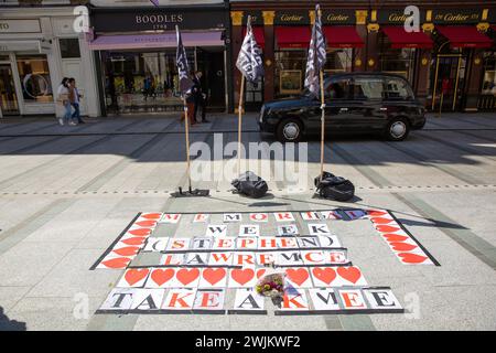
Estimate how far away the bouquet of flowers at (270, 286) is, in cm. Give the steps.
Edges: (256, 285), (285, 285)
Actual span ≈ 30.8 cm
Span in pixels = 285 − 256 = 29 px
Focal length ≈ 370 px
Distance = focal length × actual span ÷ span in pixels = 370 × 30.8 ÷ 29 = 393.0 cm
